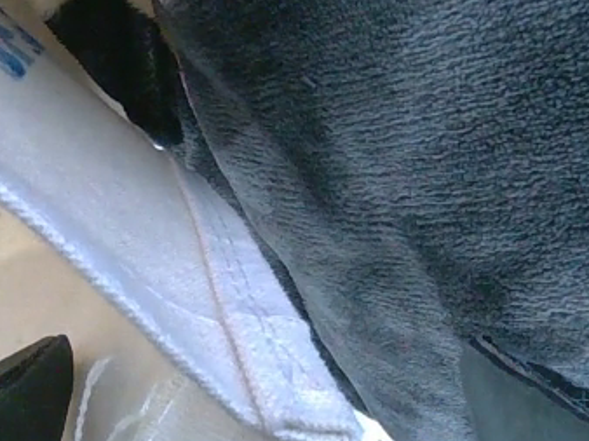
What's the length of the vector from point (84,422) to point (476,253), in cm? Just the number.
8.9
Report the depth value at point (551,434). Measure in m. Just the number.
0.094
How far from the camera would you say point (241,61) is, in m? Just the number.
0.146
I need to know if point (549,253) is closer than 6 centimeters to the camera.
no
